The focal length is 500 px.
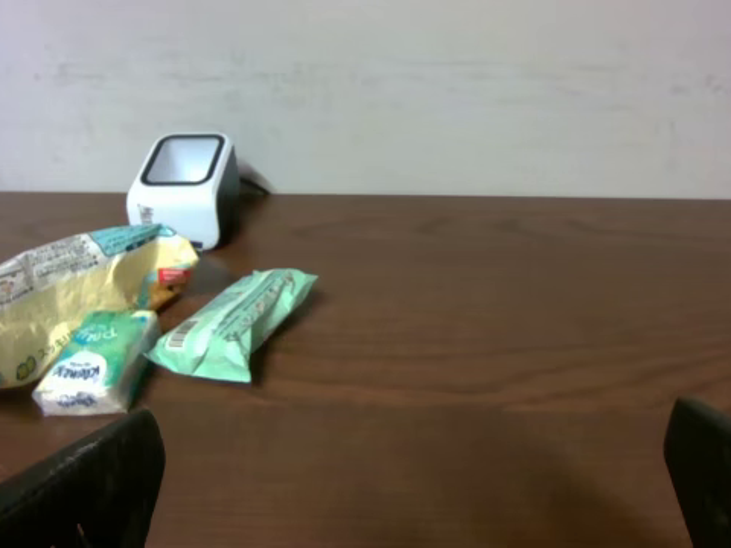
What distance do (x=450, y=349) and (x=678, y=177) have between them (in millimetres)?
400

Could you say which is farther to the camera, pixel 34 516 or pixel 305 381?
pixel 305 381

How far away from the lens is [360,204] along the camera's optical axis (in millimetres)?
585

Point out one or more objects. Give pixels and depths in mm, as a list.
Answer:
- large crinkled snack bag (28,297): 344 mm
- small tissue pack (87,366): 320 mm
- mint-green packet (235,323): 348 mm

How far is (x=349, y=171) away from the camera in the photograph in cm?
59.9

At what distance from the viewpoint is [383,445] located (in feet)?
0.96

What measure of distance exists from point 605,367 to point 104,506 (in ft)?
1.08

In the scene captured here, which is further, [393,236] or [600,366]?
[393,236]

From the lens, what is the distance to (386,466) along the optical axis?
0.28m

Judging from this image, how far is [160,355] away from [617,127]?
51.1 cm

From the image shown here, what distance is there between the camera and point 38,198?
64.5 cm

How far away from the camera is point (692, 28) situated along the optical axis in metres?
0.47

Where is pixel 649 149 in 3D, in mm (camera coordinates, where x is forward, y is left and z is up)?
(540, -327, 143)

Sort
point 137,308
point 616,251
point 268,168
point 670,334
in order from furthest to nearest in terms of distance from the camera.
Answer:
point 268,168 > point 616,251 > point 137,308 > point 670,334

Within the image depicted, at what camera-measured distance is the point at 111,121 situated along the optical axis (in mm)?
601

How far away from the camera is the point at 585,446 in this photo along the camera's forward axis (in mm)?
279

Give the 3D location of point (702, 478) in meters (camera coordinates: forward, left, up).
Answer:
(0.079, -0.057, -0.035)

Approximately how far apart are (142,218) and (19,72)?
10.50 inches
